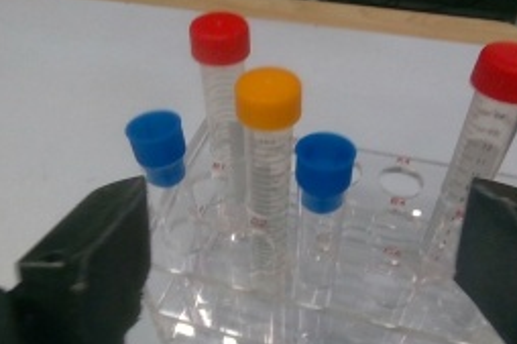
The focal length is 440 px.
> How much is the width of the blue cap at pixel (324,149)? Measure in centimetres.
approximately 1.7 cm
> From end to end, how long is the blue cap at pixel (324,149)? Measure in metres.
approximately 0.027 m
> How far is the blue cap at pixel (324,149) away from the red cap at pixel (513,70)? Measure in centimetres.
approximately 5.9 cm
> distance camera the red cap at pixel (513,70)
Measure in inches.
approximately 5.0 in
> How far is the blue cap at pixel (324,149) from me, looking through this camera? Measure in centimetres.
approximately 14.0 cm
